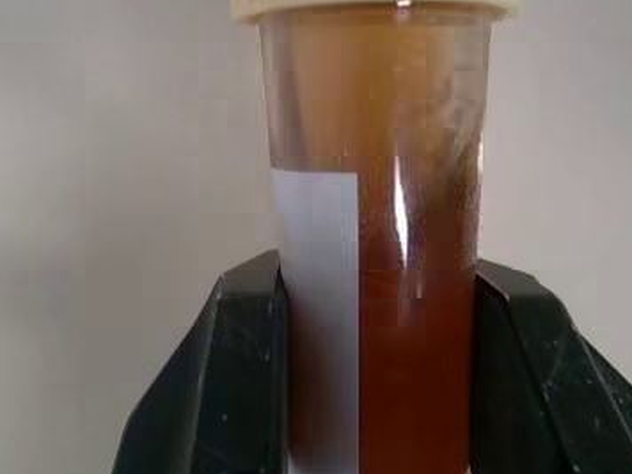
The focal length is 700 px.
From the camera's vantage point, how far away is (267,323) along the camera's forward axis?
0.073 metres

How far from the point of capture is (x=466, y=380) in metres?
0.082

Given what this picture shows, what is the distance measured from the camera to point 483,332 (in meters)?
0.081

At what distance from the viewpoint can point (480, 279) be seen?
83mm

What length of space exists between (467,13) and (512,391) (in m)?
0.039

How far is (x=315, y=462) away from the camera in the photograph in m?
0.083

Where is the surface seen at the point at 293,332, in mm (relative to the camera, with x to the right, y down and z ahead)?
(-3, 11, 81)

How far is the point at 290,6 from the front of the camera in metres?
0.070

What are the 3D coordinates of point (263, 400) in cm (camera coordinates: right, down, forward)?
(-0.5, 1.5, 6.4)

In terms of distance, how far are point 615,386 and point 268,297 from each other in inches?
1.42

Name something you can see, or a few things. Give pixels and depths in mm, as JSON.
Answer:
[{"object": "white label", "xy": [327, 382], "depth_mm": 79}, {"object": "dark red-brown tube", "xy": [382, 276], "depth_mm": 75}]

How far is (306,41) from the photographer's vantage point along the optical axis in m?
0.072

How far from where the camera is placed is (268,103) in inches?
3.12

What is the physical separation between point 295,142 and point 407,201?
0.044 feet

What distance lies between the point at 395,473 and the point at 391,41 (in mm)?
47
